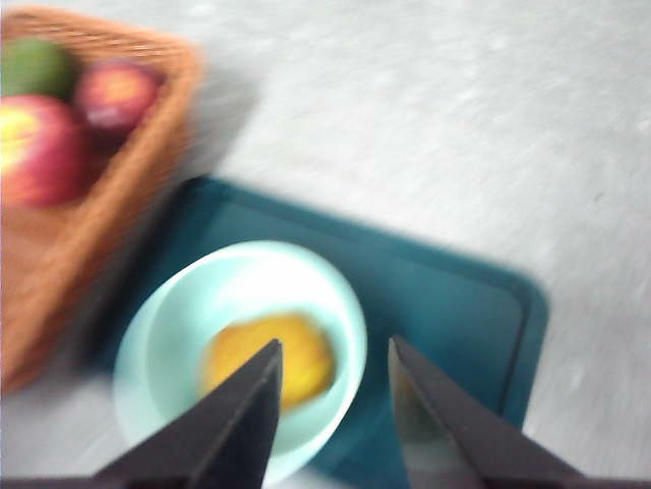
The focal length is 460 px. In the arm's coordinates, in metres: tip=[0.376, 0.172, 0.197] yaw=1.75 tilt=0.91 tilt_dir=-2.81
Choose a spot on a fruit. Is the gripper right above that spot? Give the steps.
Fruit: pixel (299, 359)
Going straight down, the gripper lands at: (383, 436)
Offset right in the image ≈ -0.040 m
Offset up in the image ≈ 0.033 m
Image right, in the arm's axes = (cos(yaw), sin(yaw)) = (cos(1.75), sin(1.75)) = (-0.178, 0.984)
Image up, in the arm's axes = (-sin(yaw), cos(yaw)) = (-0.984, -0.178)
Move = offset right * image right + offset up * image up = -0.040 * (-0.178, 0.984) + 0.033 * (-0.984, -0.178) = (-0.025, -0.045) m
New position = tip + move = (0.376, 0.172) + (-0.025, -0.045) = (0.351, 0.127) m
Distance to move = sqrt((-0.025)^2 + (-0.045)^2) = 0.051 m
Lined up (within 0.02 m)? 0.051 >= 0.02, so no
